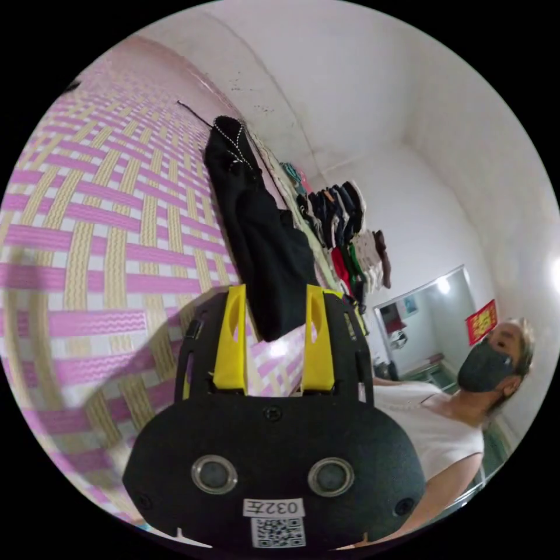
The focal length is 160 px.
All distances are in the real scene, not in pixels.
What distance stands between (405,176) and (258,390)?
2.476m

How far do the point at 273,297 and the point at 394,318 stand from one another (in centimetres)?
338.3

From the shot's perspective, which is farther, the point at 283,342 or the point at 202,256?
the point at 283,342

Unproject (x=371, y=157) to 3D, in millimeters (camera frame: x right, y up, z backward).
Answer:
(1164, 1687, -1561)

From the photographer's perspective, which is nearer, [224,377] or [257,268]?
[224,377]

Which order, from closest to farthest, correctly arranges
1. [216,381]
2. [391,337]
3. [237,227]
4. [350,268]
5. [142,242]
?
[216,381] → [142,242] → [237,227] → [350,268] → [391,337]

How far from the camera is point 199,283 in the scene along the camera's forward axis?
13.6 cm

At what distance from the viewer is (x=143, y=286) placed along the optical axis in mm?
88

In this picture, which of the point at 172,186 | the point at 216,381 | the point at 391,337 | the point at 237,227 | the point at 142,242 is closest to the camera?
the point at 216,381

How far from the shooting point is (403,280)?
1519mm

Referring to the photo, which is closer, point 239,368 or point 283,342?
point 239,368

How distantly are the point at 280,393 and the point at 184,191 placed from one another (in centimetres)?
26.1

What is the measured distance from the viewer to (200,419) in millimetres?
41

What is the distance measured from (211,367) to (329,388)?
0.053 meters

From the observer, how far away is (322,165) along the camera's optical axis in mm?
1753

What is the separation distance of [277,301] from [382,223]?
1.969 m

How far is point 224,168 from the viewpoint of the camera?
228mm

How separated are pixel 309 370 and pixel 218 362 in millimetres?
42

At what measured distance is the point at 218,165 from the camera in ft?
0.730

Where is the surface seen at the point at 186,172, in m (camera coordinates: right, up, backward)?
(-0.129, 0.155, -0.169)

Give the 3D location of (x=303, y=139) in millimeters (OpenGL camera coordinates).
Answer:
(235, 1615, -1365)

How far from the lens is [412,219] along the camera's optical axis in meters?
1.439

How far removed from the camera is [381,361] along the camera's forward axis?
5.009ft
